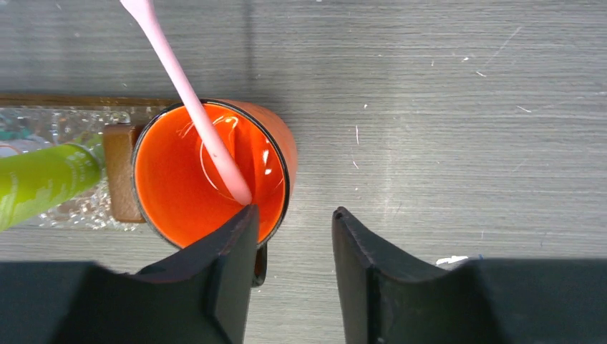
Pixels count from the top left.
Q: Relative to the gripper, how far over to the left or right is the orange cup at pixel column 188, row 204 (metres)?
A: 0.067 metres left
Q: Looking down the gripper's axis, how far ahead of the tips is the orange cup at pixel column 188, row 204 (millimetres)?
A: Roughly 30 millimetres
